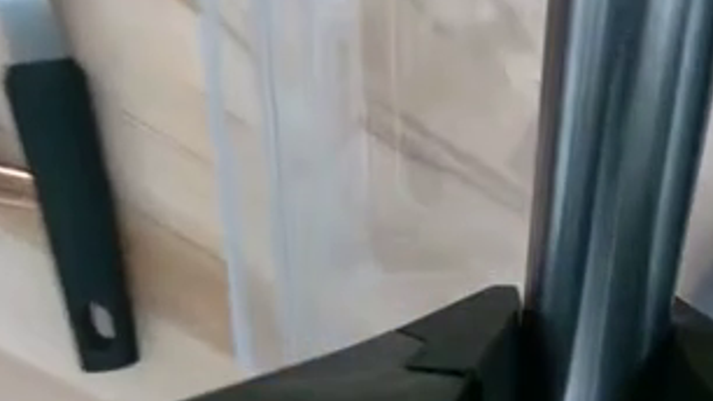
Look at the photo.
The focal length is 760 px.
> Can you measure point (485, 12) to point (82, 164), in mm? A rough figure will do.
159 millimeters
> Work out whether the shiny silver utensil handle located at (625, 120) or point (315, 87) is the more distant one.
point (315, 87)
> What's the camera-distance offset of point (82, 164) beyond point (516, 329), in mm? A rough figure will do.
208 millimeters
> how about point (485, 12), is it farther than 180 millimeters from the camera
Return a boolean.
true
